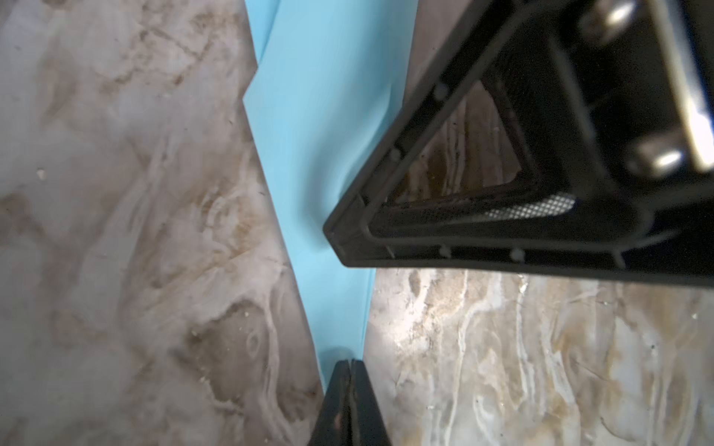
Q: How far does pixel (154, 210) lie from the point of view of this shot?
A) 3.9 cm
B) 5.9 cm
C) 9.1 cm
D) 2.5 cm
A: C) 9.1 cm
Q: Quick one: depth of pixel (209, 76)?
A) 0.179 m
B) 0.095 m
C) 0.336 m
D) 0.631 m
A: B) 0.095 m
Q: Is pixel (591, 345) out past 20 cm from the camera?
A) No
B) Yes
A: A) No
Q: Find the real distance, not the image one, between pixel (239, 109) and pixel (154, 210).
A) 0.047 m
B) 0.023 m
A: A) 0.047 m
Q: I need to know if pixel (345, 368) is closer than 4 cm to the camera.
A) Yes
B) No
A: B) No
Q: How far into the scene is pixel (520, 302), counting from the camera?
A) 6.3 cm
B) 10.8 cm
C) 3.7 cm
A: B) 10.8 cm
